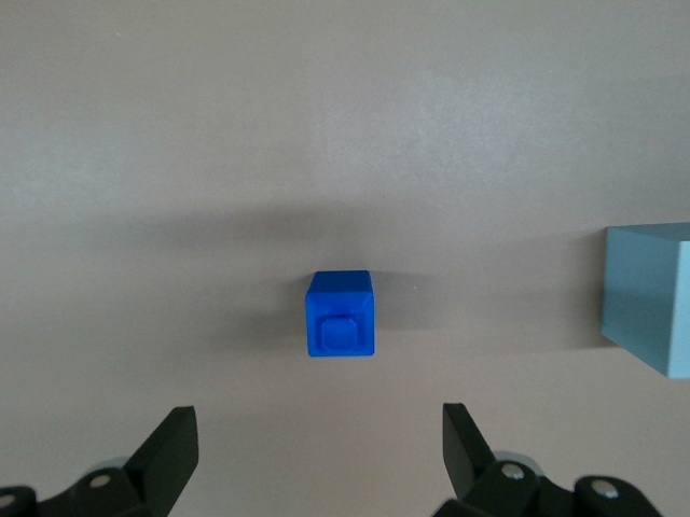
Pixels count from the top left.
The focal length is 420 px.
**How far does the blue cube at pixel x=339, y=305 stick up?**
7.5 centimetres.

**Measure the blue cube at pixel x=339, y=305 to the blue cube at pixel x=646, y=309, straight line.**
21.0 centimetres.

